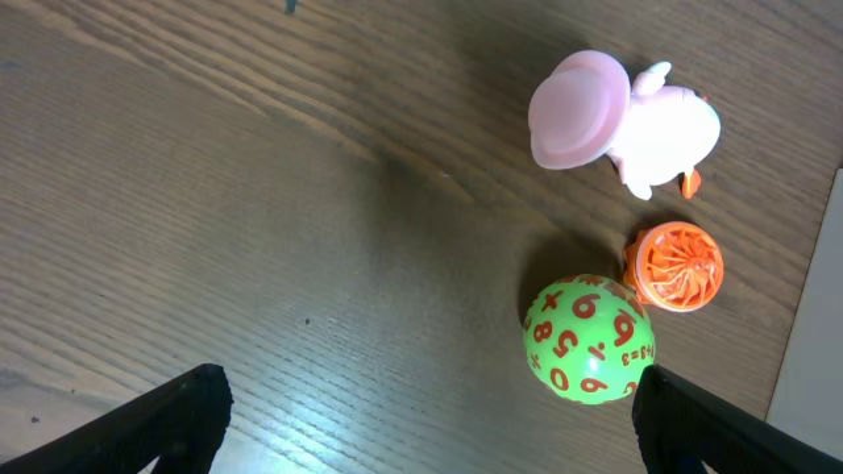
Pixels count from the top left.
- From the camera's view, does the green ball add to the count of things on the gripper's left side?
- No
- Which side edge of the frame is the pale pink toy at (x=651, y=125) farthest from: right or left?
- Left
- For the quickest grab of the green ball, should the gripper parked at the left or right edge of the picture be used?
- Right
- Because of the pale pink toy at (x=651, y=125), which side of the frame is the safe lane, right or left?
- Left
